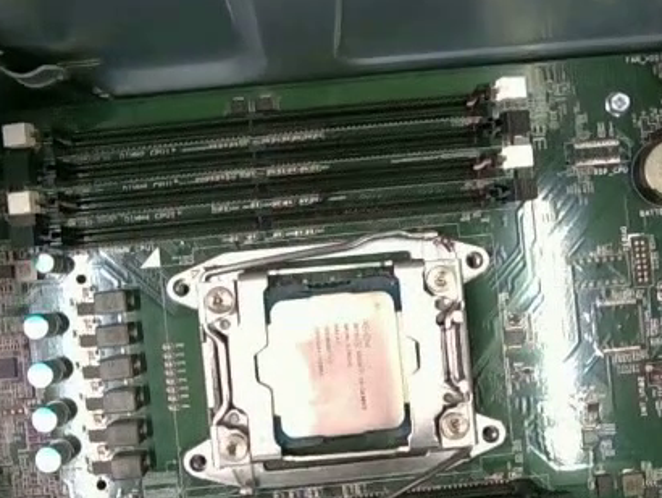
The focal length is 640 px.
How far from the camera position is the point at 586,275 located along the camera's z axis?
21.0cm

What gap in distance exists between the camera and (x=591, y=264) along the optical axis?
0.690ft

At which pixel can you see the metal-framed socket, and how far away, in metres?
(218, 377), 0.202 metres

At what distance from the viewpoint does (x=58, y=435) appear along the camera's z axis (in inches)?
8.00

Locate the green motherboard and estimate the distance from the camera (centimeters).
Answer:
(593,296), 21.0 centimeters

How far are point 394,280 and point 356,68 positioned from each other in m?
0.069

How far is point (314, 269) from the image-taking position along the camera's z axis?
0.201 metres

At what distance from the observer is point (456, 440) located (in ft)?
0.656

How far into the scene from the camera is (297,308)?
0.200 m

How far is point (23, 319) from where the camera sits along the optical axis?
0.675ft

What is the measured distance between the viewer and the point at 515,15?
0.598 ft

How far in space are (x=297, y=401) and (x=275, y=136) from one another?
0.279ft

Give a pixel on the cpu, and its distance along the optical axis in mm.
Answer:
(331, 369), 198 mm

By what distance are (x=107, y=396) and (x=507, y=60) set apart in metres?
0.168

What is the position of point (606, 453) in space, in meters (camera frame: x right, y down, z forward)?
(0.091, 0.067, 0.206)

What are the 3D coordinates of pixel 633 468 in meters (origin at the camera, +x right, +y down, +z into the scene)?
(0.100, 0.072, 0.206)

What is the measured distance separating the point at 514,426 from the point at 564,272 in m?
0.053
